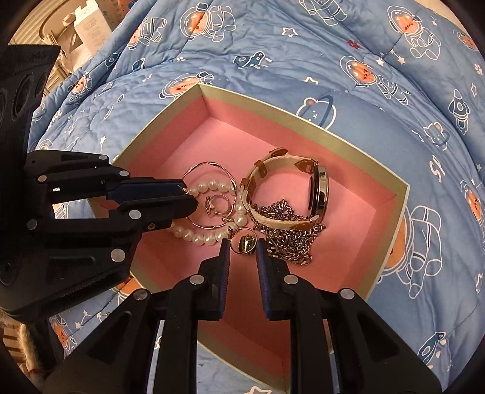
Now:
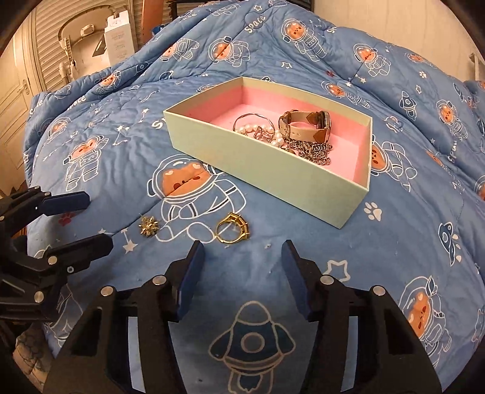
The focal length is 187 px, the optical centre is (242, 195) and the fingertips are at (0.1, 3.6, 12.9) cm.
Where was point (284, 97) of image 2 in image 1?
[265, 119]
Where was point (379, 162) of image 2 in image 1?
[396, 251]
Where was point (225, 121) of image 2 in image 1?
[180, 162]
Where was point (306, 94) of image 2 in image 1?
[298, 121]
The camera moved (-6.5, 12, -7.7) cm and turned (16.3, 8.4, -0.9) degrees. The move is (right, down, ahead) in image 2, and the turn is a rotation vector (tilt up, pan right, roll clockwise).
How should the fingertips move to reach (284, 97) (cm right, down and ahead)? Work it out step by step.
In image 1: (265, 119)
Lens distortion: too large to triangulate
Estimated depth ~ 23.5 cm
Right of the camera ~ 6.1 cm
Down from the camera ~ -14.0 cm
From the fingertips = (right, down, depth) - fingertips = (6.1, -14.0, 23.5) - (0.1, 3.6, 12.9) = (6.0, -17.6, 10.6) cm
If I closed now, would that point be between the fingertips? no
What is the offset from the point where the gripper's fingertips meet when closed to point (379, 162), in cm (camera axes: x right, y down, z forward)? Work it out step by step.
In image 1: (396, 251)
Lens distortion: too large to triangulate
Estimated depth ~ 18.6 cm
Right of the camera ~ 17.4 cm
Down from the camera ~ -4.2 cm
From the fingertips = (right, down, depth) - fingertips = (17.4, -4.2, 18.6) - (0.1, 3.6, 12.9) = (17.3, -7.8, 5.7) cm
If I closed now, would that point be between the fingertips? no
